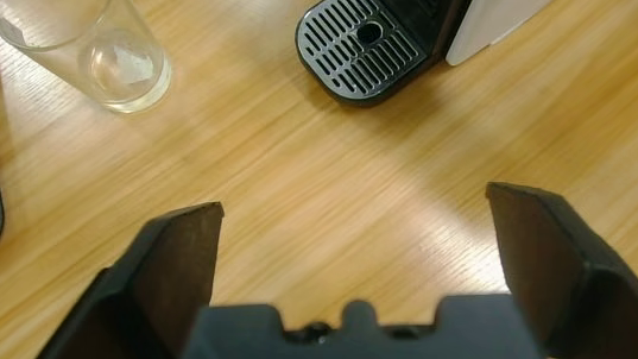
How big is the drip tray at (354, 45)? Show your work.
True size ≈ 8.2 cm
Edge pixels: (319, 5), (392, 88)
Size in pixels = √((392 - 319)² + (88 - 5)²) = 111 px
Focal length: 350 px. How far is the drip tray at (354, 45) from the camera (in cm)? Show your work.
Depth = focal length · true size / size in pixels = 350 · 8.2 / 111 = 25.9 cm
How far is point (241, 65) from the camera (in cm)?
27.6
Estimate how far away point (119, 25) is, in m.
0.206
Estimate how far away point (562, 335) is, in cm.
8.4
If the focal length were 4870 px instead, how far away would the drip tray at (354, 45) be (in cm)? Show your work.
Depth = focal length · true size / size in pixels = 4870 · 8.2 / 111 = 359.8 cm
